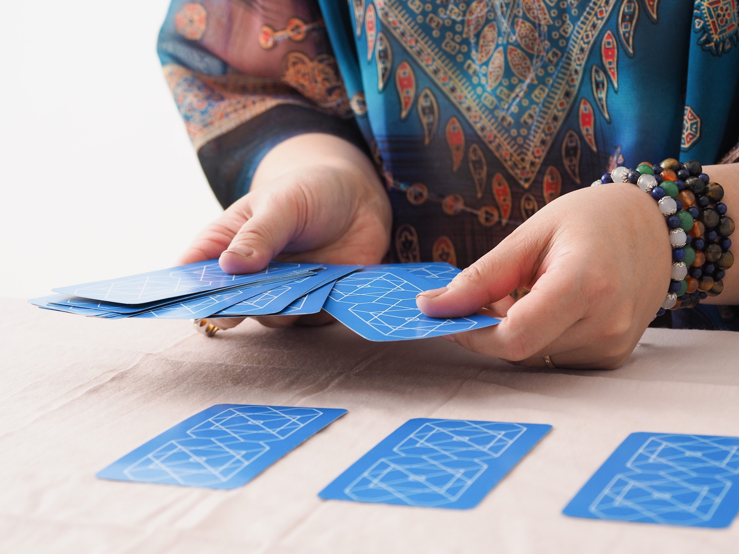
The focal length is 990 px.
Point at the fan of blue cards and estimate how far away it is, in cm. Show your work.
Position in the image: (277, 297)
Endpoints: (29, 300), (495, 319)
Apparent span = sqrt((495 - 29)^2 + (319 - 300)^2) = 466 px
Actual span: about 18.9 cm
Distance = focal length * actual span / apparent span = 990 * 18.9 / 466 = 40.2 cm
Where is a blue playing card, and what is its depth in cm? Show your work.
Position in the image: (176, 282)
Endpoints: (54, 291), (320, 266)
Apparent span = sqrt((320 - 54)^2 + (291 - 266)^2) = 267 px
Actual span: about 11.3 cm
Distance = focal length * actual span / apparent span = 990 * 11.3 / 267 = 41.9 cm
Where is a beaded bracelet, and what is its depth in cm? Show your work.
Position in the image: (687, 226)
Endpoints: (663, 159), (712, 295)
Apparent span = sqrt((712 - 663)^2 + (295 - 159)^2) = 145 px
Actual span: about 5.8 cm
Distance = focal length * actual span / apparent span = 990 * 5.8 / 145 = 39.6 cm
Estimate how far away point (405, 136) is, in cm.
55.9
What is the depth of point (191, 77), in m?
0.598
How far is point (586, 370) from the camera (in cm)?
38.8
